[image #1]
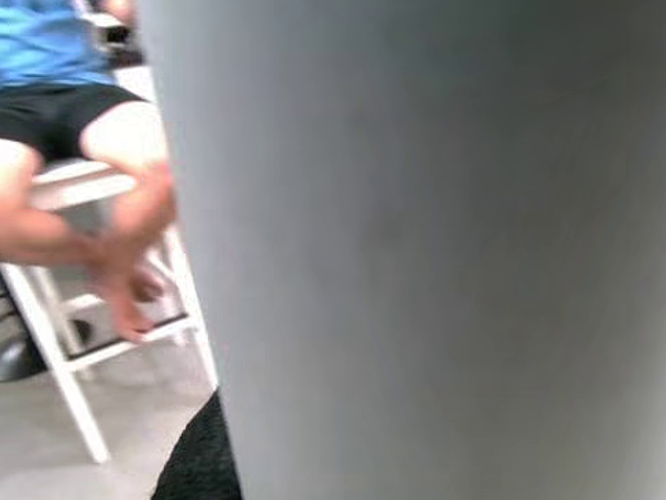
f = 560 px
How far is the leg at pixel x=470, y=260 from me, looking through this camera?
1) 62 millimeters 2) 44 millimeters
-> 2
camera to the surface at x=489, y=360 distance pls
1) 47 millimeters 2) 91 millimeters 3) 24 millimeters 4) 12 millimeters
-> 1
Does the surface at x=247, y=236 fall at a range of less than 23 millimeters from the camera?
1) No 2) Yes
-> 1
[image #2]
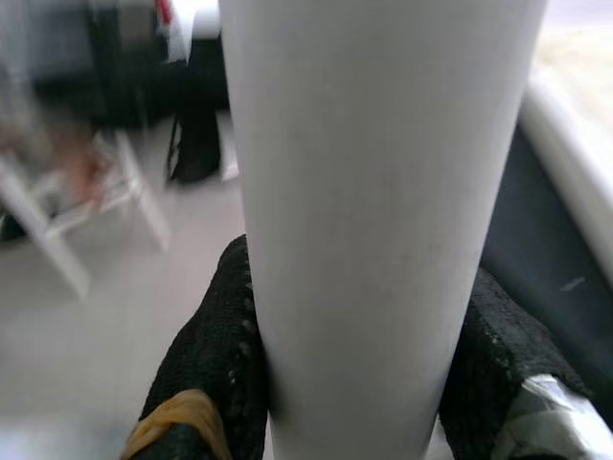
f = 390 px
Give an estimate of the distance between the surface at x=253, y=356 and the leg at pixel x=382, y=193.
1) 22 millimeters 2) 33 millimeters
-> 2
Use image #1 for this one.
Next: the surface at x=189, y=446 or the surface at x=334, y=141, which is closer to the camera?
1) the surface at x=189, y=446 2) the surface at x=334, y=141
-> 2
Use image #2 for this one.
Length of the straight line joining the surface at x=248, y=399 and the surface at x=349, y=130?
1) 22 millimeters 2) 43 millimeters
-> 2
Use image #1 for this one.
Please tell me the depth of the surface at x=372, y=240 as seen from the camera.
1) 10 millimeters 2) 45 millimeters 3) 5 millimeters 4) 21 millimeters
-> 2
